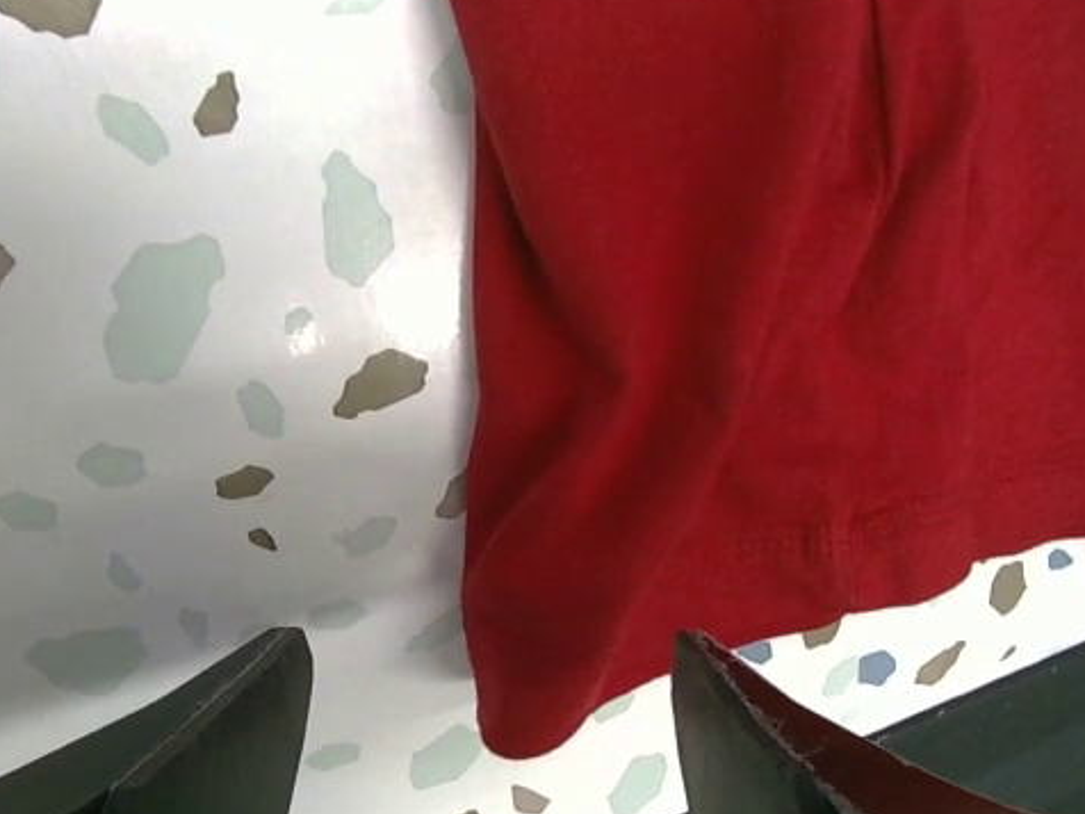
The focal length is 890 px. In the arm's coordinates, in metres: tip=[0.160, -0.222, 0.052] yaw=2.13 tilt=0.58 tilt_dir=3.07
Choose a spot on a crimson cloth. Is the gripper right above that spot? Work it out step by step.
Crimson cloth: pixel (865, 238)
Where the gripper would land: (420, 545)
Error right in the picture ~ 0.094 m
Error up in the picture ~ 0.062 m
Picture right, in the arm's axes = (cos(yaw), sin(yaw)) = (cos(2.13), sin(2.13)) = (-0.531, 0.848)
Picture up, in the arm's axes = (-sin(yaw), cos(yaw)) = (-0.848, -0.531)
Move = error right * picture right + error up * picture up = 0.094 * (-0.531, 0.848) + 0.062 * (-0.848, -0.531) = (-0.102, 0.047) m
Target = tip + move = (0.160, -0.222) + (-0.102, 0.047) = (0.058, -0.175) m
Distance to move = sqrt((-0.102)**2 + 0.047**2) = 0.112 m
Lined up (within 0.02 m)? 0.112 >= 0.02, so no
